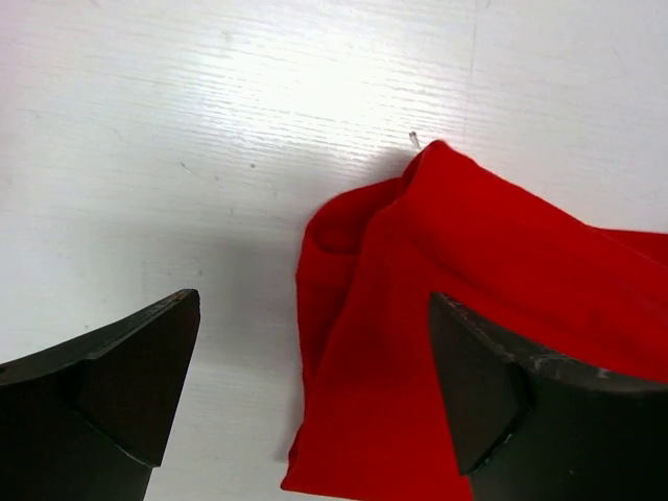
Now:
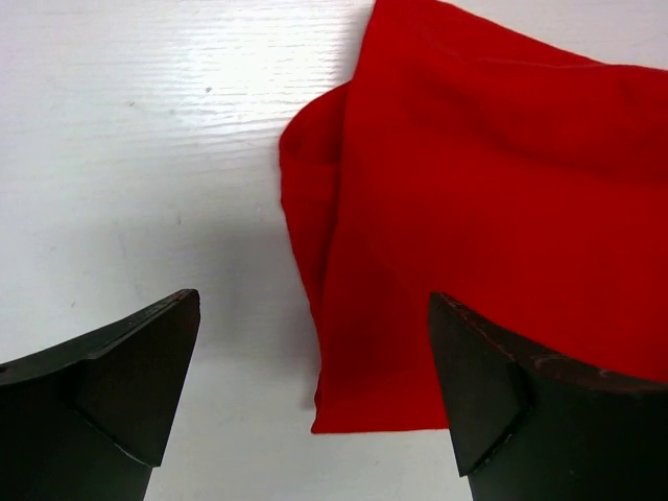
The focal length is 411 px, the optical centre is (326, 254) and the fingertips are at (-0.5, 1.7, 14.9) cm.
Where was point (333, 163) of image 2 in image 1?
[352, 254]
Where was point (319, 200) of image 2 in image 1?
[331, 285]
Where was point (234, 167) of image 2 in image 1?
[260, 229]
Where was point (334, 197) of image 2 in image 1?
[346, 284]
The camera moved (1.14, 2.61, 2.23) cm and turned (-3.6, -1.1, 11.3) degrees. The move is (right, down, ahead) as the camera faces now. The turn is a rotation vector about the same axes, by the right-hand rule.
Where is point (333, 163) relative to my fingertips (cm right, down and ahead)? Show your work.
In image 1: (352, 254)
Lens distortion: small
With the camera's turn undone = (352, 254) rotated by (3.6, 1.1, -11.3) degrees = (357, 222)
Shift in y = 222 − 163 = 59 px
Pixels from centre = 222 − 254 = -32 px
Depth = (focal length × move down − pixels from centre × move ahead) ÷ shift = (411 × 2.61 − (-32) × 2.23) ÷ 59 = (1072.71 − (-71.36)) ÷ 59 = 1144.07 ÷ 59 = 19.4 cm
Right of the camera = (x − centre x) × depth ÷ focal length = (333 − 326) × 19.4 ÷ 411 = 0.3 cm
Down from the camera = (y − centre y) × depth ÷ focal length = (163 − 254) × 19.4 ÷ 411 = -4.3 cm
From the fingertips = (right, down, depth) − fingertips = (0.3, -4.3, 19.4) − (-0.5, 1.7, 14.9) = (0.8, -6.0, 4.5) cm
If I closed now, would that point be between the fingertips? no
